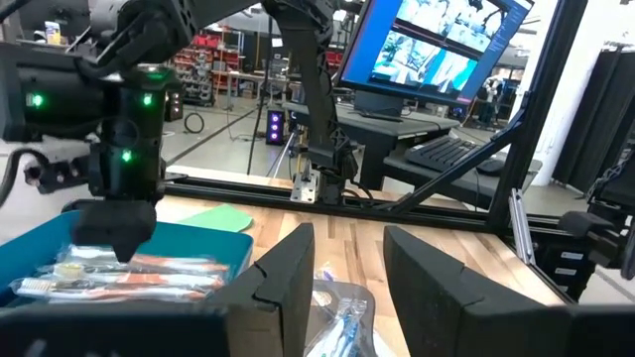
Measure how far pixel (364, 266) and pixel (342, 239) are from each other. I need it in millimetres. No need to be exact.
Approx. 82 millimetres.

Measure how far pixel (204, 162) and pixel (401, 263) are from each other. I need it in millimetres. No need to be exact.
Approx. 3588 millimetres.

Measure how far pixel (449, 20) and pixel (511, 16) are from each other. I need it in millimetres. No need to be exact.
Approx. 314 millimetres.

